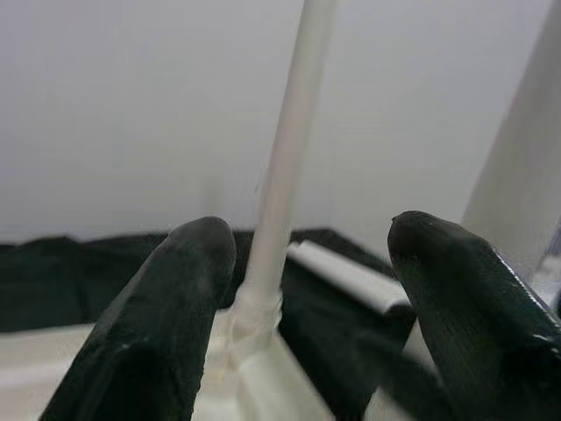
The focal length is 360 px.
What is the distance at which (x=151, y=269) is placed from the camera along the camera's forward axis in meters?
0.069

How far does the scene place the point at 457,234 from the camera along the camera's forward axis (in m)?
0.079

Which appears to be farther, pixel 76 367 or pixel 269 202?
pixel 269 202

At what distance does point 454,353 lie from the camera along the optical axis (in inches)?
2.73

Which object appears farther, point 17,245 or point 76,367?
point 17,245

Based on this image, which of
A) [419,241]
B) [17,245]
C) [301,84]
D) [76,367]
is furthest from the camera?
[17,245]

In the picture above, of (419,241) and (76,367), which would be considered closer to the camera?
(76,367)

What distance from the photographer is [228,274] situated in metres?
0.096

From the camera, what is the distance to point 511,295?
2.42 inches

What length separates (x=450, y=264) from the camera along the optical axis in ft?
0.240

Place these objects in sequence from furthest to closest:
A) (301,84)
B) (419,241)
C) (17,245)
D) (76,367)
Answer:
(17,245) > (301,84) > (419,241) > (76,367)

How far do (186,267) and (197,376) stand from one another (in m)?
0.023

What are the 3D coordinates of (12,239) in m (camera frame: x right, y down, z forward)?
(-0.353, 0.038, 0.462)

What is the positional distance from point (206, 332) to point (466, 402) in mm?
53

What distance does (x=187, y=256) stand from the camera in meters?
0.074

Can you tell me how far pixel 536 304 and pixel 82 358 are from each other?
0.249 feet

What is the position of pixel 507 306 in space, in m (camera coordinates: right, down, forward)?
(0.038, 0.016, 0.060)

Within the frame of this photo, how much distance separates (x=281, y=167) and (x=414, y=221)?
218mm

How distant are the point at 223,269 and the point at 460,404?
0.193ft

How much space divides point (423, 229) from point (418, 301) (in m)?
0.018

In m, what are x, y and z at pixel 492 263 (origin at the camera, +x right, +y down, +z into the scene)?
(0.040, 0.010, 0.067)

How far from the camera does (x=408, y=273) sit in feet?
0.305

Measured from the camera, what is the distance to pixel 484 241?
0.248 feet
